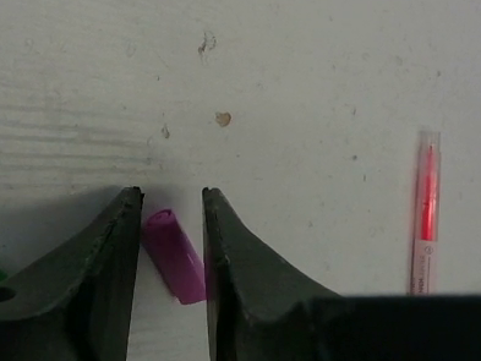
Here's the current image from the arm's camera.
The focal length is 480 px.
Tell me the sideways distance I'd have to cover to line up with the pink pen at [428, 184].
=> Should be 11.7 centimetres right.
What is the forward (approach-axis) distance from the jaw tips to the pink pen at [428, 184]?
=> 4.8 centimetres ahead.
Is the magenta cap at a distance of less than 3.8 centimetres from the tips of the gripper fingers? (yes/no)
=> yes
